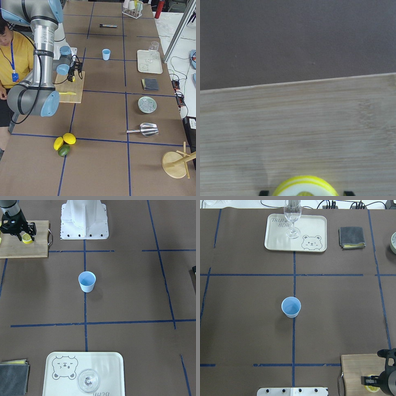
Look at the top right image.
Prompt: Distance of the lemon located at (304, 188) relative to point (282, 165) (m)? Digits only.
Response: 0.026

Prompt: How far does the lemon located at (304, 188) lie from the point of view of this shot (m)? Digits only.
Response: 0.146

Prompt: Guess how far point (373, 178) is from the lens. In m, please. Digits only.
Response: 0.158

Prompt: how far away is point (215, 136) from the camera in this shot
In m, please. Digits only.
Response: 0.162

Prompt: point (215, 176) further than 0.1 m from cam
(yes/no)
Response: Yes.

